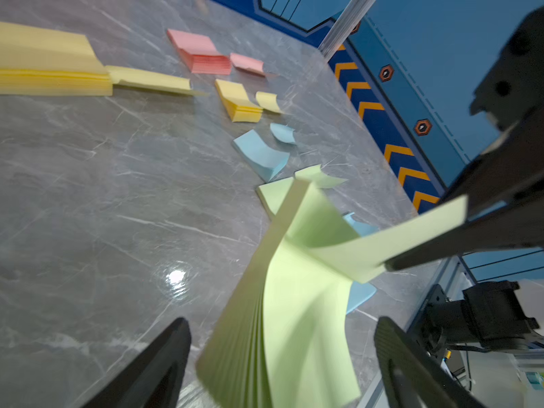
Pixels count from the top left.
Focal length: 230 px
Q: Which way is the yellow page at pixel [13, 44], left or right of the gripper jaws?
A: left
Q: How much reach is still needed along the approach axis to get level with the yellow page at pixel [13, 44] (cm)? A rough figure will do. Number only.
A: 19
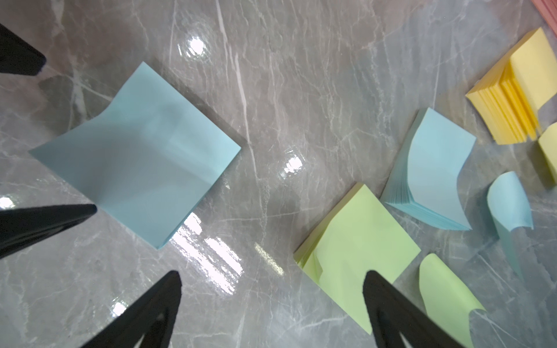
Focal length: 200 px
Q: Which way is the blue page at pixel [144, 158], left or right of the gripper jaws?
A: left
Q: How much reach is still needed along the approach axis to get level with the green page at pixel [360, 242] (cm)? A rough figure will do. Number only.
A: 5
